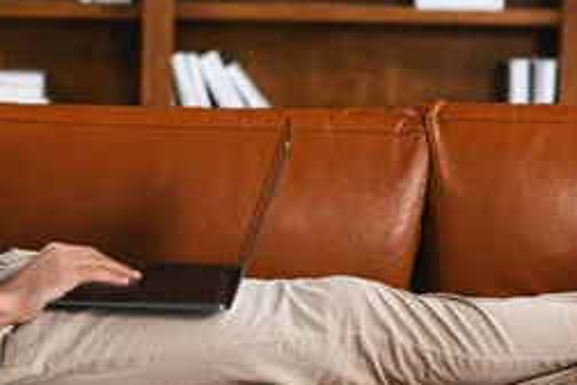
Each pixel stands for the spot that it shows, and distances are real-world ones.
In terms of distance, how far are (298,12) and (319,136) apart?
6.39 feet

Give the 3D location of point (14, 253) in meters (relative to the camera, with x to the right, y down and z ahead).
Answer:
(-0.38, 0.08, 2.26)

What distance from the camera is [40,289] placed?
199cm

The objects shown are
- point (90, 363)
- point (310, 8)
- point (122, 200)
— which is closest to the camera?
point (90, 363)

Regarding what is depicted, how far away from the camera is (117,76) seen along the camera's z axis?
4611 millimetres

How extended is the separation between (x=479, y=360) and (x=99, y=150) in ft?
2.33

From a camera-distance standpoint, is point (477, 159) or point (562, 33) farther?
point (562, 33)

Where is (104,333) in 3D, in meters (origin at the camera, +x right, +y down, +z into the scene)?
(-0.23, 0.17, 2.00)

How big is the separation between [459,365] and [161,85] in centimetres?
247

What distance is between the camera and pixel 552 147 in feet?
8.20

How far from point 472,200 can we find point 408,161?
0.11 meters

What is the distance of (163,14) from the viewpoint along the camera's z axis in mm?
4354

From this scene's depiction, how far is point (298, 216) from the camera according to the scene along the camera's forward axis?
2433 mm

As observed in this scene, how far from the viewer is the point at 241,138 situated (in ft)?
8.11

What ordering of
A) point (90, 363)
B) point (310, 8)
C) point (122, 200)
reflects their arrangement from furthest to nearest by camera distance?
point (310, 8) → point (122, 200) → point (90, 363)

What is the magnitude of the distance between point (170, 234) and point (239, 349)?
0.43 meters

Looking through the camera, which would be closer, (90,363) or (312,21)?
(90,363)

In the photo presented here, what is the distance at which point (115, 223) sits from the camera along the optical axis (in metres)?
2.40

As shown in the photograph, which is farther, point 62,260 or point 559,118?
point 559,118

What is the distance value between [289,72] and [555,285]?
88.8 inches

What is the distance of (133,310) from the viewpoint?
202cm

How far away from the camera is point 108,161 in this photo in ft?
7.99

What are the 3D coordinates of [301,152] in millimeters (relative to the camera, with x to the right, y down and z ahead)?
(19, -61, 2473)
